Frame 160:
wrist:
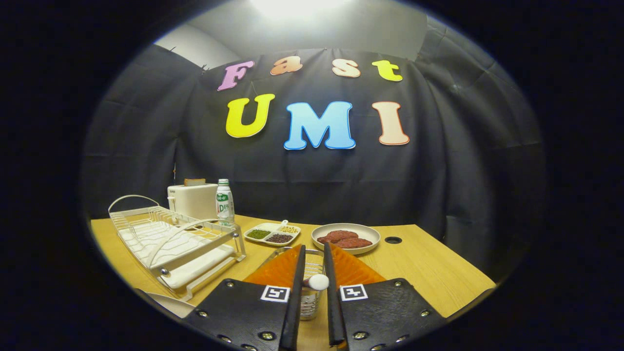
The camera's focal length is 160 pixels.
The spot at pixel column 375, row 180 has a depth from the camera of 0.72 m.
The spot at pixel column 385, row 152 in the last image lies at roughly 0.72 m from the camera.
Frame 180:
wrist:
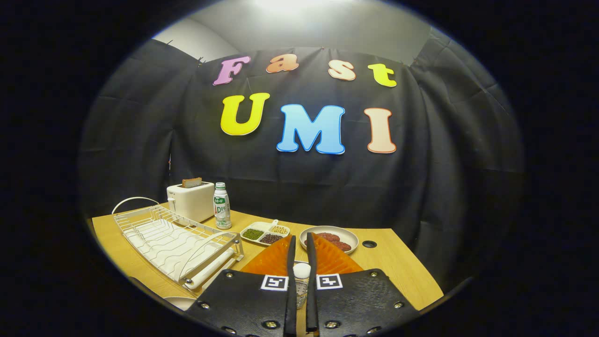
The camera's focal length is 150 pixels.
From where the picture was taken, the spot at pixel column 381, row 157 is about 0.74 m away.
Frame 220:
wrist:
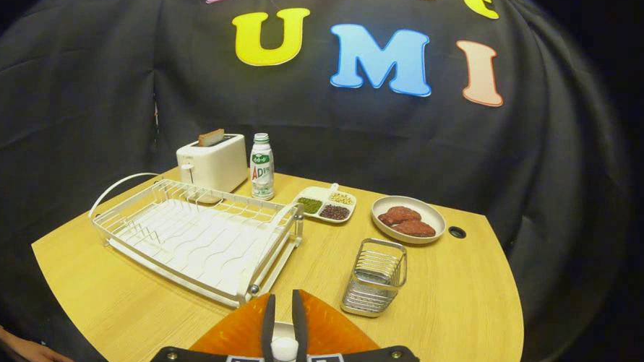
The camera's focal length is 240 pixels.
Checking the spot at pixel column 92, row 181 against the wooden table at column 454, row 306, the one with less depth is the wooden table at column 454, row 306.
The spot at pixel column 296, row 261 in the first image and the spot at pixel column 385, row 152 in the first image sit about 0.75 m from each other.
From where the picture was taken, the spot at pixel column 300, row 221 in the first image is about 0.77 m away.
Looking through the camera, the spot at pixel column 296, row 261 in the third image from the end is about 0.11 m away.
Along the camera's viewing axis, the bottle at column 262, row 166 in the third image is 0.59 m out.
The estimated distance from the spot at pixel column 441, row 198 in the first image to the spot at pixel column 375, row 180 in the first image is 0.38 m.
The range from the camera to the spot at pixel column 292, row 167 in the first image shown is 0.77 m.
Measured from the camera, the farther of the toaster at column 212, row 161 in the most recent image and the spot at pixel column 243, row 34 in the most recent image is the spot at pixel column 243, row 34 in the most recent image.
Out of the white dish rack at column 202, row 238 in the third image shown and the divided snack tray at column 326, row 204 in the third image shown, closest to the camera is the white dish rack.
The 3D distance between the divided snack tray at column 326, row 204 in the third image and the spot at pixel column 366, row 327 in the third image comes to 0.39 m.
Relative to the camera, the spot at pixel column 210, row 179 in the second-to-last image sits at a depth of 0.81 m.
